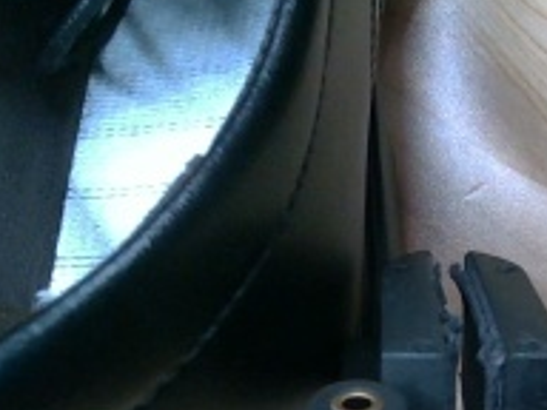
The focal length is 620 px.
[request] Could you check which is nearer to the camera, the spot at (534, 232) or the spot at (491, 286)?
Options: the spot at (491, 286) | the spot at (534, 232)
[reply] the spot at (491, 286)
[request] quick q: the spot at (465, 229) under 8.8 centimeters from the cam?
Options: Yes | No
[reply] No
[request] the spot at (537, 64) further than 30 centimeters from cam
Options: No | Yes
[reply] No
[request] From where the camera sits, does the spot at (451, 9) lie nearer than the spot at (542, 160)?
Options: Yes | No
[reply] No
